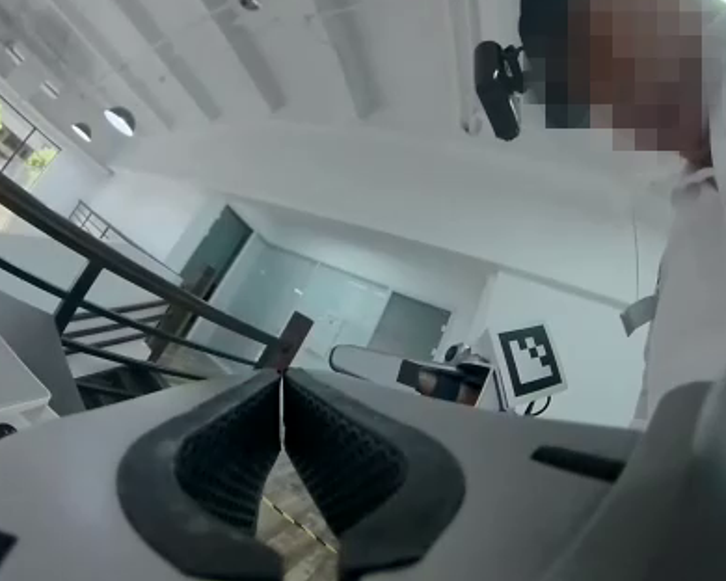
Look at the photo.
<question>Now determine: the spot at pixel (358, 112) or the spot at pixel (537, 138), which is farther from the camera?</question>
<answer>the spot at pixel (358, 112)</answer>
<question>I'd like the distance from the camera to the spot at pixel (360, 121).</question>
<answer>2.94 m</answer>
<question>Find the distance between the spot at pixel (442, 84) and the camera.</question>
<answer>2.26 m</answer>
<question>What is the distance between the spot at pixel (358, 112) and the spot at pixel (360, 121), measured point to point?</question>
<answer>0.15 m</answer>
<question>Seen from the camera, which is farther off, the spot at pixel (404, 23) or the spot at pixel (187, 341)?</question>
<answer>the spot at pixel (404, 23)</answer>
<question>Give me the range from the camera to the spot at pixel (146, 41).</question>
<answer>2.26 m</answer>
